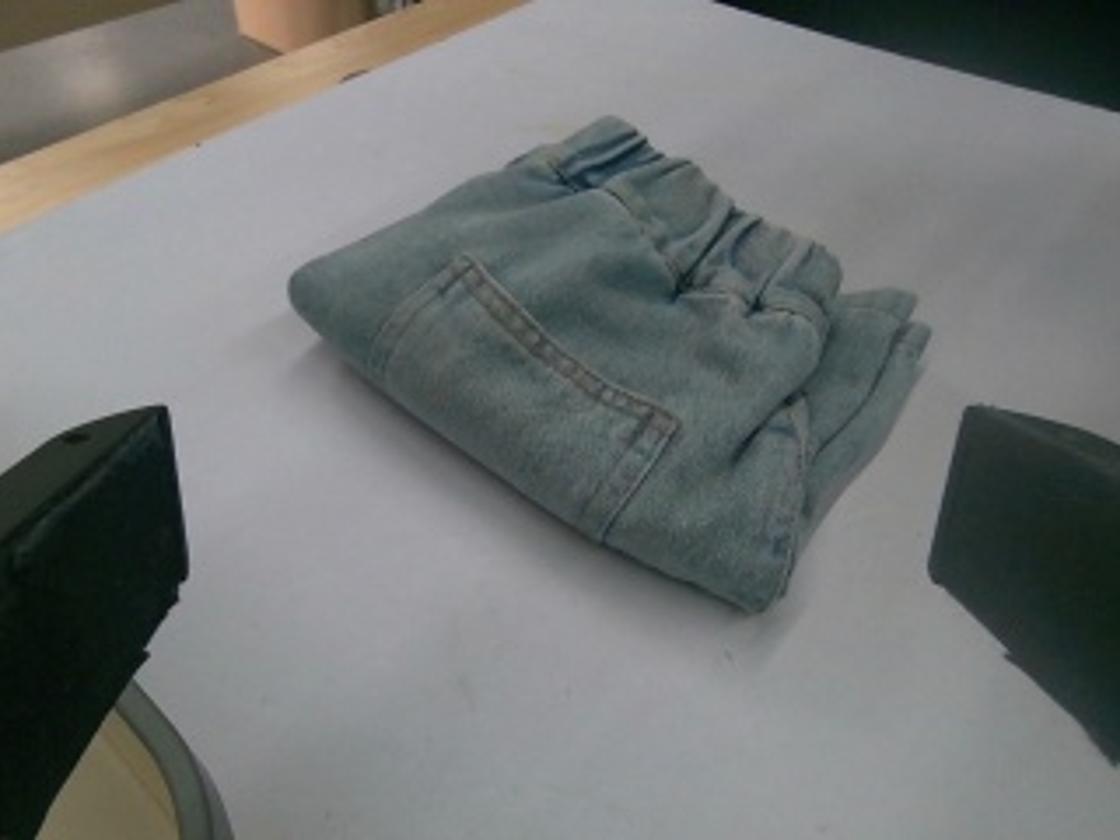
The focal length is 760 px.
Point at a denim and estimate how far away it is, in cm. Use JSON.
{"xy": [607, 327], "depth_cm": 26.3}
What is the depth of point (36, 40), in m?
1.34
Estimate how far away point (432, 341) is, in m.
0.25
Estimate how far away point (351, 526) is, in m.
0.25
